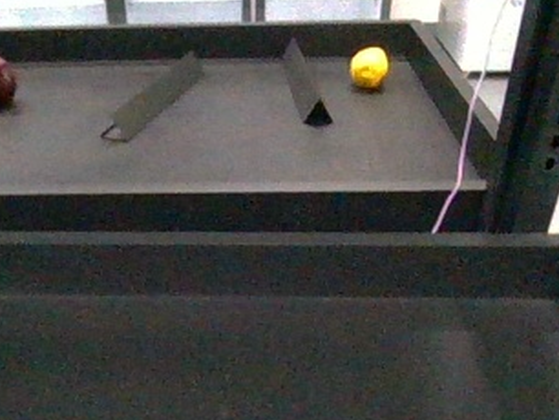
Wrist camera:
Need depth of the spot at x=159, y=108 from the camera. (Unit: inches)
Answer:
50.4 inches.
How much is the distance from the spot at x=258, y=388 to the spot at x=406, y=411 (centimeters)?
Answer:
13.9 centimeters.
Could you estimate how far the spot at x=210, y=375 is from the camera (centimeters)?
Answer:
70.2 centimeters.
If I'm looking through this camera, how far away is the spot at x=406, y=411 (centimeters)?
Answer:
67.5 centimeters.
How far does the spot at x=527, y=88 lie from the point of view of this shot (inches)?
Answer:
31.1 inches.
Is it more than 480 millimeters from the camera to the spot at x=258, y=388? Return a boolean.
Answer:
True
